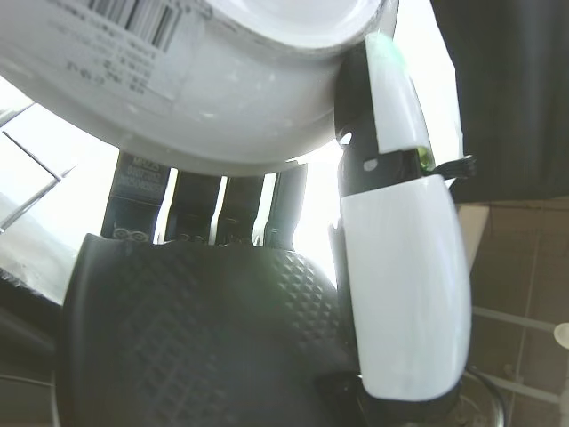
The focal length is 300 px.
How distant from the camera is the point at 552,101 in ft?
2.10

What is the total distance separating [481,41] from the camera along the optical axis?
0.68 metres

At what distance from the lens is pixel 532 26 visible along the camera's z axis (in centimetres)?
60.3

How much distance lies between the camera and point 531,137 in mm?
723

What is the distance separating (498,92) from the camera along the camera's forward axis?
71.7 cm

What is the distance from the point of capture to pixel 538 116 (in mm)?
682
